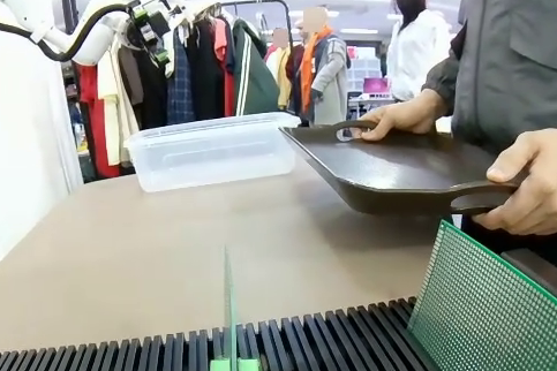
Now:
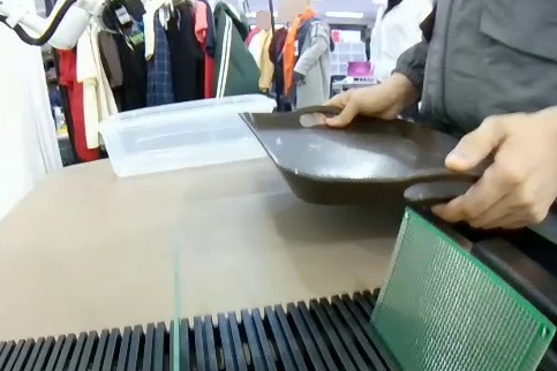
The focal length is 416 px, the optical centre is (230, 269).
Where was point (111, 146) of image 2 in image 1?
[138, 162]
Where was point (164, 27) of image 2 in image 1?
[183, 44]
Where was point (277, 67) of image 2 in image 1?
[294, 84]
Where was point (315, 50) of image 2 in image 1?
[332, 66]
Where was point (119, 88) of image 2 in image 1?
[139, 105]
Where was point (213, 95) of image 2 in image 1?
[234, 112]
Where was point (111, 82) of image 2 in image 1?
[131, 99]
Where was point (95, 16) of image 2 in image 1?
[119, 33]
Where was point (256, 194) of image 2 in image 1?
[286, 207]
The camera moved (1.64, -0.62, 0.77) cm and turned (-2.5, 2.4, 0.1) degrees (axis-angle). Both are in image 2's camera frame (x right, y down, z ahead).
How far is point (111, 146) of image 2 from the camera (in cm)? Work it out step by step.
Match in image 1: (138, 162)
Lens distortion: too large to triangulate
Estimated depth ≈ 69.6 cm
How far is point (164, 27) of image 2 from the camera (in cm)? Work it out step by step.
Match in image 1: (183, 44)
Lens distortion: too large to triangulate
Estimated depth ≈ 165.7 cm
